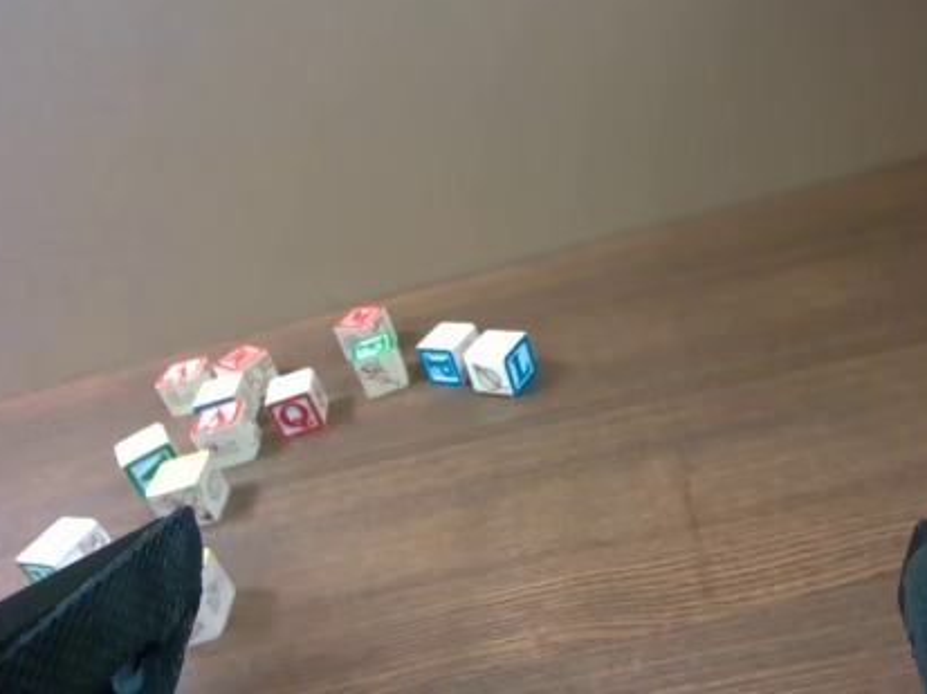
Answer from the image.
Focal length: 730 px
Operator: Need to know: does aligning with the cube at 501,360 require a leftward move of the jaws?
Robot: Yep
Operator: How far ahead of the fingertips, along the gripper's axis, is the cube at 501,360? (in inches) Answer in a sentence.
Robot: Along where the gripper points, the separation between its tips and the cube at 501,360 is 12.4 in.
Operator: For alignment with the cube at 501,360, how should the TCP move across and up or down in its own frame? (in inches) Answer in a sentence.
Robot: In the gripper's frame, pointing the fingers straight at the cube at 501,360 calls for a shift of 1.3 in left and 6.1 in down.
